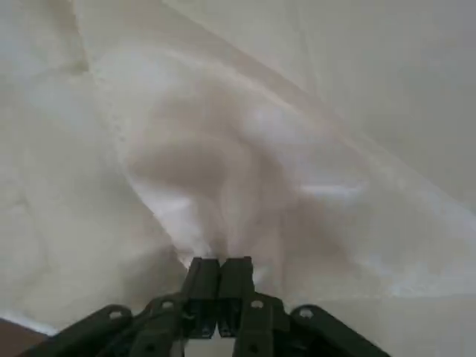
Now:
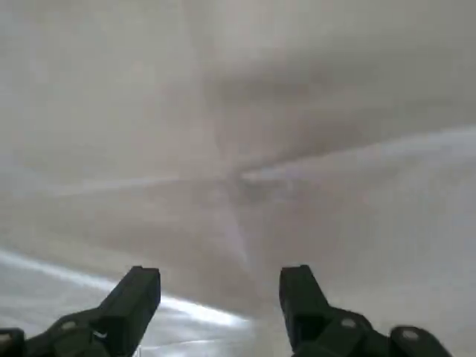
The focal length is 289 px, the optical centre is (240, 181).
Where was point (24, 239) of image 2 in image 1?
out of view
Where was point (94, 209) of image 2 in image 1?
out of view
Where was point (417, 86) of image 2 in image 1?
out of view
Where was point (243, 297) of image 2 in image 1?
out of view
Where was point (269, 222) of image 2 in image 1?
[408, 344]
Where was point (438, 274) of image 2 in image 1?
out of view
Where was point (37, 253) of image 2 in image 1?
out of view
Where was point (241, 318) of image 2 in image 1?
out of view
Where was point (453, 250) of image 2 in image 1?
out of view
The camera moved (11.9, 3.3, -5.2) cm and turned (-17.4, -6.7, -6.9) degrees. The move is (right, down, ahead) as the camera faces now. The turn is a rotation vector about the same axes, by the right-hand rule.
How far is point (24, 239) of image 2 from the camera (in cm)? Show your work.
Match in image 1: out of view, so can't triangulate
Depth by eye ≈ 32.6 cm
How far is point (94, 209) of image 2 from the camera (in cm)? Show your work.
Match in image 1: out of view, so can't triangulate
Depth by eye ≈ 30.0 cm
